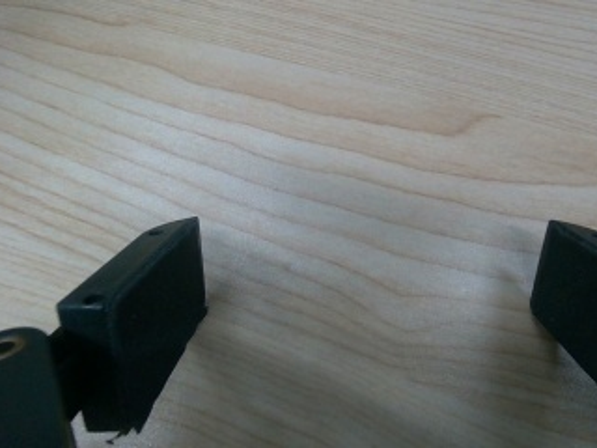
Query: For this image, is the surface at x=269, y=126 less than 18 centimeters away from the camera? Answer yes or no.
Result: yes
